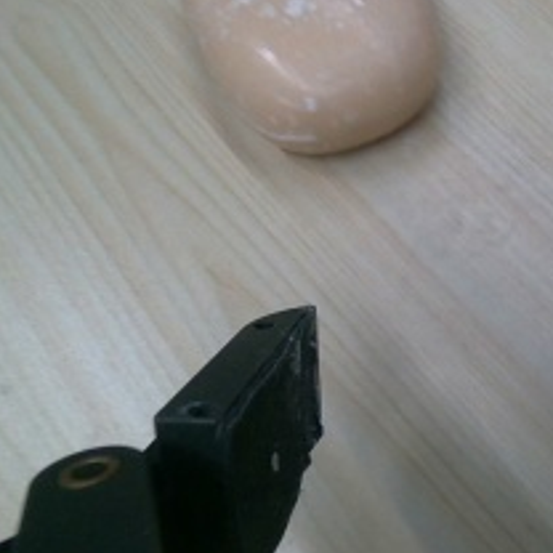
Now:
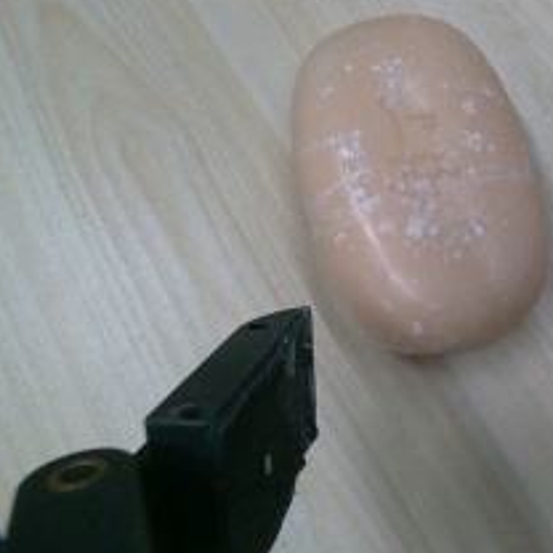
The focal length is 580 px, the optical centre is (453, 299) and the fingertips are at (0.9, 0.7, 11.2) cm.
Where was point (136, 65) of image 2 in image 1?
out of view
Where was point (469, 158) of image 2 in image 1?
out of view
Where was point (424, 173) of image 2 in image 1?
out of view
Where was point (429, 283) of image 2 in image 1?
[315, 54]
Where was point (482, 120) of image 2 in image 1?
out of view
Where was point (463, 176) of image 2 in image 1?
out of view
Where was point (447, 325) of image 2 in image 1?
[340, 95]
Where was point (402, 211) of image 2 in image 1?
out of view
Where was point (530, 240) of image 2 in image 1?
[412, 7]
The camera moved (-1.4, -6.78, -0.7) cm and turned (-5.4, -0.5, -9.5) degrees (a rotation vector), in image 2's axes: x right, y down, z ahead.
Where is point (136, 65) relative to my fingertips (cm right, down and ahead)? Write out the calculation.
Same point in image 1: out of view, so can't triangulate
Depth by eye ≈ 17.0 cm
Right of the camera ≈ -9.4 cm
Down from the camera ≈ -7.0 cm
Offset = (right, down, depth) - fingertips = (-9.4, -7.0, 17.0) - (0.9, 0.7, 11.2) = (-10.3, -7.7, 5.8) cm
If I closed now, would that point be between the fingertips? no
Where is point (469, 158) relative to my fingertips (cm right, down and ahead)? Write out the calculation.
Same point in image 1: out of view, so can't triangulate
Depth by eye ≈ 13.7 cm
Right of the camera = (x - centre x) * depth / focal length = (469 - 453) * 13.7 / 580 = 0.4 cm
Down from the camera = (y - centre y) * depth / focal length = (158 - 299) * 13.7 / 580 = -3.3 cm
Offset = (right, down, depth) - fingertips = (0.4, -3.3, 13.7) - (0.9, 0.7, 11.2) = (-0.5, -4.0, 2.5) cm
If I closed now, would that point be between the fingertips? no
